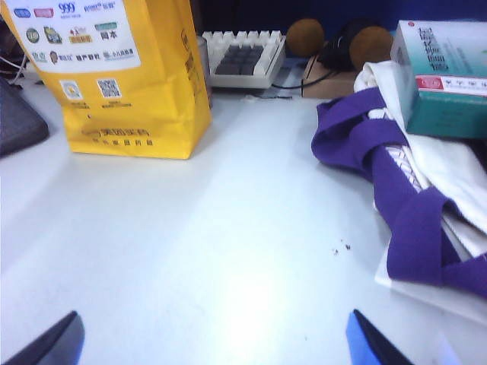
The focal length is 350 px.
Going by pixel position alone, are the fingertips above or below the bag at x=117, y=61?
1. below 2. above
1
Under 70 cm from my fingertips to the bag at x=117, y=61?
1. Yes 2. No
1
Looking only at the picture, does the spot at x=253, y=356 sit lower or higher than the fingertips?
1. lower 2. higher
1
